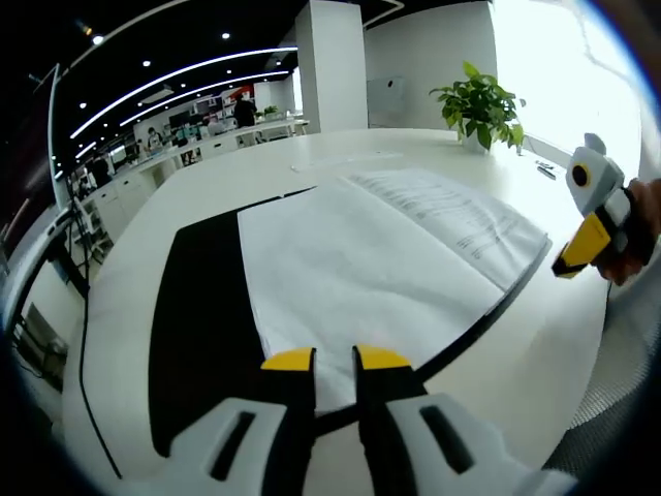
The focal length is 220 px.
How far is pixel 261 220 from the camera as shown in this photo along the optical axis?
0.912 ft

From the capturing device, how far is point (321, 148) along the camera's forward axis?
2.124 ft

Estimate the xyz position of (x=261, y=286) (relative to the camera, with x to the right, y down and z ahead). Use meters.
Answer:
(-0.063, 0.034, 0.183)

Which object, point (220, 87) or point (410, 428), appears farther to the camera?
point (220, 87)

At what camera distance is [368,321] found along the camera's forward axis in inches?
5.75

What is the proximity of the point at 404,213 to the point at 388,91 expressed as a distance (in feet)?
11.150

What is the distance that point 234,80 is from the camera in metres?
4.488

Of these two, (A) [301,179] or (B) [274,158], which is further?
(B) [274,158]

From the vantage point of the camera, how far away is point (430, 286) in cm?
16.1

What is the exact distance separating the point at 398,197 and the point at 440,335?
0.201m

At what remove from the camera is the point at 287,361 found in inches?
3.58

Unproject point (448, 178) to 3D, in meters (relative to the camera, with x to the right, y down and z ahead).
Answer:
(0.236, -0.143, 0.385)

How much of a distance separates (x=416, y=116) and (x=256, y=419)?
10.777ft

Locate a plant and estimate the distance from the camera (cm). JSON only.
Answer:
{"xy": [477, 103], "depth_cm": 52.3}

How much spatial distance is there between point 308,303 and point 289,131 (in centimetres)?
369.4

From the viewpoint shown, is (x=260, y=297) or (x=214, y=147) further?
(x=214, y=147)

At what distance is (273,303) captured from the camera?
0.167m

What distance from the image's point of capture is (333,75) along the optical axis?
2.125 meters
